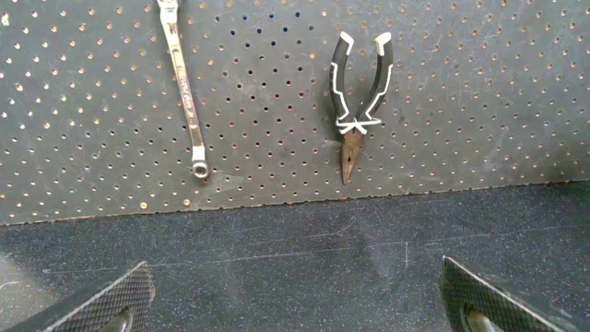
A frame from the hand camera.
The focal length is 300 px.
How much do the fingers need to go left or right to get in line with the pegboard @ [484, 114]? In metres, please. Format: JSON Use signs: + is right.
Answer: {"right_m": 0.206}
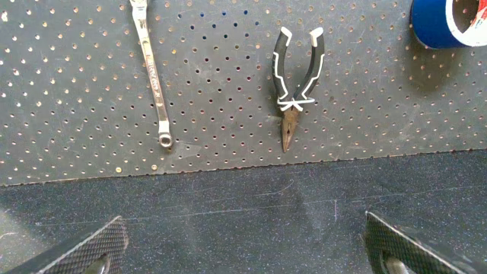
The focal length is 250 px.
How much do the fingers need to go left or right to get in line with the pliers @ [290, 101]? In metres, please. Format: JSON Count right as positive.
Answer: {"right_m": 0.050}
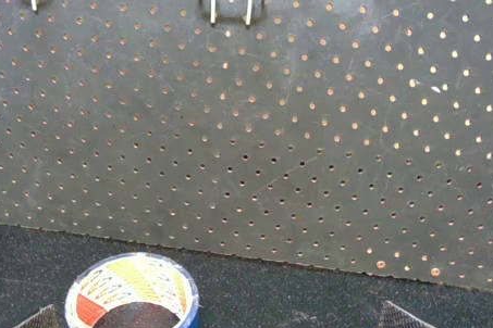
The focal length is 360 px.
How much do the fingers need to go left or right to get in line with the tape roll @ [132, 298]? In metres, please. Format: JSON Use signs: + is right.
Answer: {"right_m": -0.077}
